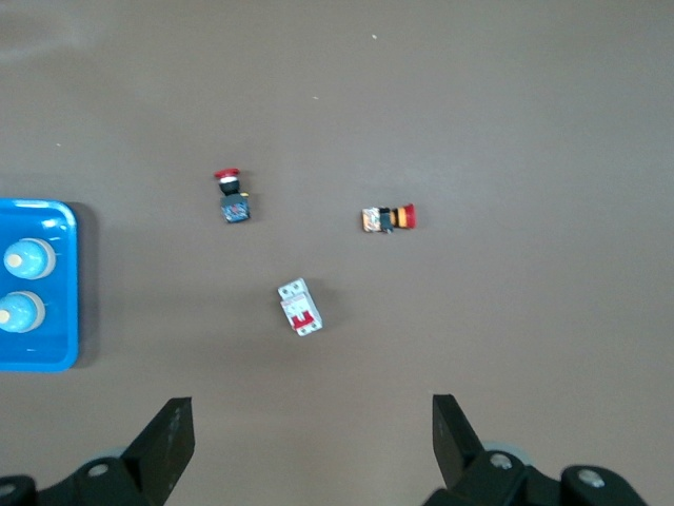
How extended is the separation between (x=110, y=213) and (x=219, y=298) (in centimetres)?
21.7

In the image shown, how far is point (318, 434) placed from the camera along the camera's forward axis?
65.8 centimetres

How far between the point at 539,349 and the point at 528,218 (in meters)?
0.209

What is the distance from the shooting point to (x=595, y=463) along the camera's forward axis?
0.660 m

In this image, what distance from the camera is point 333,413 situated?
656 millimetres

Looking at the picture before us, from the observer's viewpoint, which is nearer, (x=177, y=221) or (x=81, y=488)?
(x=81, y=488)

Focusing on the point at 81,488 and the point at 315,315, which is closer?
the point at 81,488

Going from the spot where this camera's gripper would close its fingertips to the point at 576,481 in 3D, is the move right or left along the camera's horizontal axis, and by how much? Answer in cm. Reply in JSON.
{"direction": "right", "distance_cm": 6.6}

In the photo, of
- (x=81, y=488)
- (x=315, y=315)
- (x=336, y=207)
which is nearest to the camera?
(x=81, y=488)

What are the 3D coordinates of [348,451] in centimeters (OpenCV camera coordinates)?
(1.4, 32.1, 66.0)

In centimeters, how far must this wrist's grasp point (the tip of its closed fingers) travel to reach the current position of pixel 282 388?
51.9

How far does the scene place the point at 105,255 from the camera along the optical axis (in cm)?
64.0

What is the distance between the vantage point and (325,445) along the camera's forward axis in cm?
66.0

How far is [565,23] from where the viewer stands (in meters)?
0.612

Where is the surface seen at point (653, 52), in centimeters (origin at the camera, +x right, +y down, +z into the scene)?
(47.6, -30.7, 61.4)

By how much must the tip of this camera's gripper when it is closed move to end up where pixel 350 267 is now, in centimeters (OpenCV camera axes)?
(2.8, -4.0, 47.5)

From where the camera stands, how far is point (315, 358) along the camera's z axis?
64.9 cm

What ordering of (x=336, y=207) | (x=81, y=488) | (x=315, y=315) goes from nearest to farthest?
(x=81, y=488) < (x=315, y=315) < (x=336, y=207)

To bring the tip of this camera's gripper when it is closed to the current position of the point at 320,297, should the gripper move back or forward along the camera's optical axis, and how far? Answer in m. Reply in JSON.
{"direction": "forward", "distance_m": 0.479}

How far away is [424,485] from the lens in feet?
2.178

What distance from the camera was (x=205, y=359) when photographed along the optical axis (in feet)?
2.133

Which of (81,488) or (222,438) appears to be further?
(222,438)

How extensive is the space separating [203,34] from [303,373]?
0.548m

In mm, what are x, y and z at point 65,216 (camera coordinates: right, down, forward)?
(-408, -57, 603)

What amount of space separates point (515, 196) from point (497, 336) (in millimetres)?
222

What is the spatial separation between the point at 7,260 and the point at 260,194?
0.383 m

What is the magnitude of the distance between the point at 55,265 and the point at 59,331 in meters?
0.107
